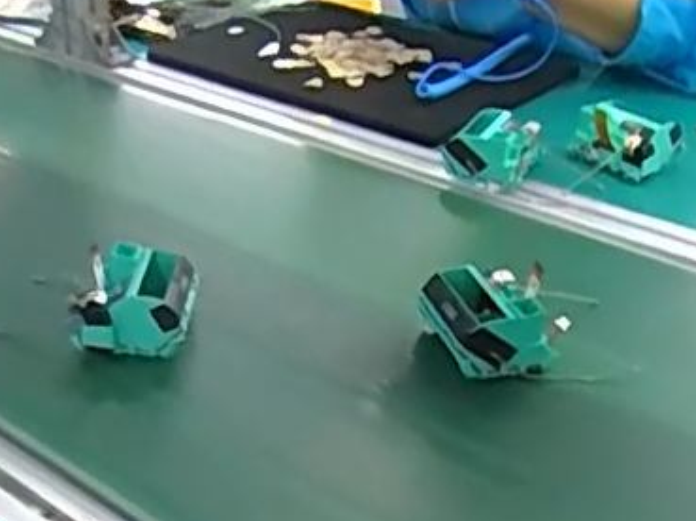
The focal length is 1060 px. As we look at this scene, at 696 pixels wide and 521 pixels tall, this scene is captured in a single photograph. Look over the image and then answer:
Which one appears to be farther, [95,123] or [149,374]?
[95,123]

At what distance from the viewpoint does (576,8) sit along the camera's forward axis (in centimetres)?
96.3

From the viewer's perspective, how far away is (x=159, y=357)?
1.949ft

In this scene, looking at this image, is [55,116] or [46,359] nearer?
[46,359]

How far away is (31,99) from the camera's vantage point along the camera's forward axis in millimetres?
1086

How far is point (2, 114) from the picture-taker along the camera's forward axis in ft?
3.592

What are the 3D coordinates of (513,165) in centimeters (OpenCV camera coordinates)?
(12.0, -6.9, 77.7)

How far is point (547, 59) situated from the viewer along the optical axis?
3.280 ft

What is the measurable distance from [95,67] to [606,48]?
48.4cm

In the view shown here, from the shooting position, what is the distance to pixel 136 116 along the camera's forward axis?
3.359 ft

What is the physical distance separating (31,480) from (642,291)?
394mm

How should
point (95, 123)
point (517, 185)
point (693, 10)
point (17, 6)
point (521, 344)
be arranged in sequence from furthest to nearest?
1. point (17, 6)
2. point (95, 123)
3. point (693, 10)
4. point (517, 185)
5. point (521, 344)

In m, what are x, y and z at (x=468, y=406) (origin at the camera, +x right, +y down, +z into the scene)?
(0.066, 0.080, 0.578)

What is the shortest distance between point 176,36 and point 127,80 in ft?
0.358

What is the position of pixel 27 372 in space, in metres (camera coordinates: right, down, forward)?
(-0.182, 0.064, 0.591)

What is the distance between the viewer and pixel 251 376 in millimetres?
555

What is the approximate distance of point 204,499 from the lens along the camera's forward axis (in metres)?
0.481

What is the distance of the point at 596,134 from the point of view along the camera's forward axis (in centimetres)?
81.6

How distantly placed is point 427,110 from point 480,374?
0.380 meters

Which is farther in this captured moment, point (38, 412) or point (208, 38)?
point (208, 38)

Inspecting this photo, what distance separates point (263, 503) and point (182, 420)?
0.101 metres

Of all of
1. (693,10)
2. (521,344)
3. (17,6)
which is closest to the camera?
(521,344)
